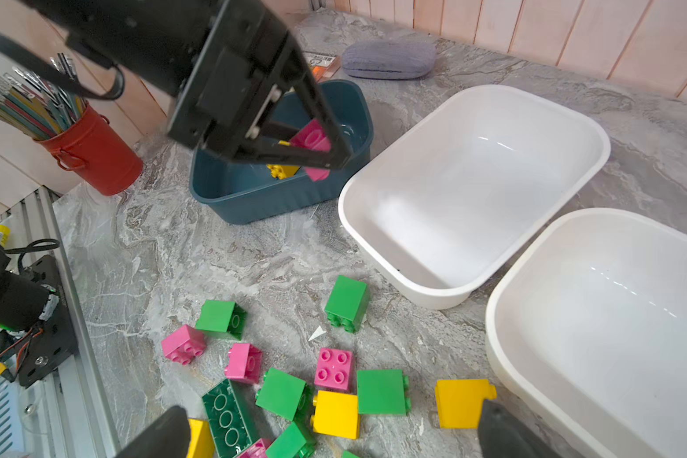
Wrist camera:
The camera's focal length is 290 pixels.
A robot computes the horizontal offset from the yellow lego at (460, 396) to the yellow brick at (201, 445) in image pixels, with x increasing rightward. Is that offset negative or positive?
Negative.
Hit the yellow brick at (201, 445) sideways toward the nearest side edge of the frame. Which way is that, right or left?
Left.
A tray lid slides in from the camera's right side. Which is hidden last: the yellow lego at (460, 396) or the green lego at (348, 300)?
The green lego.
